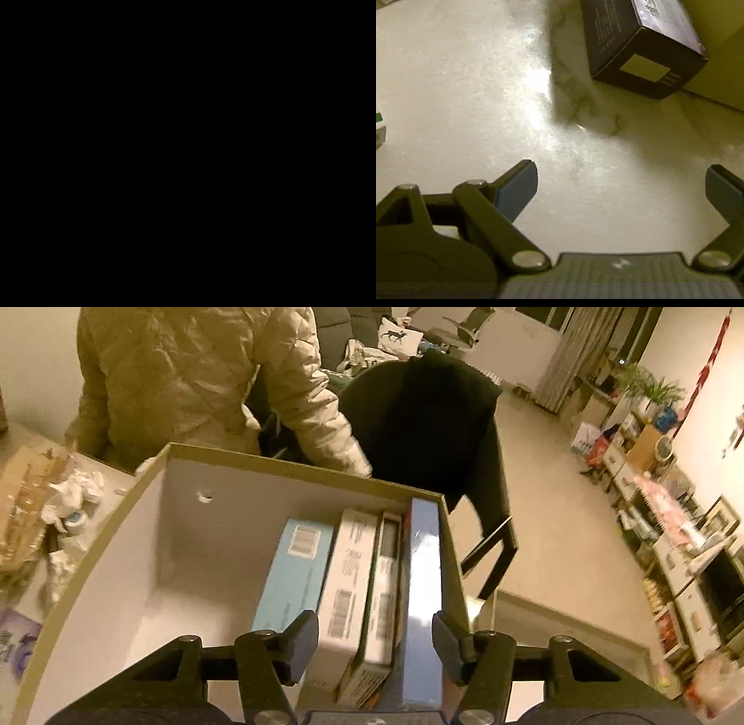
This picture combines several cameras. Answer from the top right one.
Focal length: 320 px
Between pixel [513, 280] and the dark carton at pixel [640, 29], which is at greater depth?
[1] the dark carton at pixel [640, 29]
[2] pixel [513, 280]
1
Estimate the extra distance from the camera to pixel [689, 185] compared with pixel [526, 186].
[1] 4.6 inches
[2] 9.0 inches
1
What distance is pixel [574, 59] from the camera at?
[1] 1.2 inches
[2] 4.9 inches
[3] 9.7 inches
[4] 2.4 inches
3
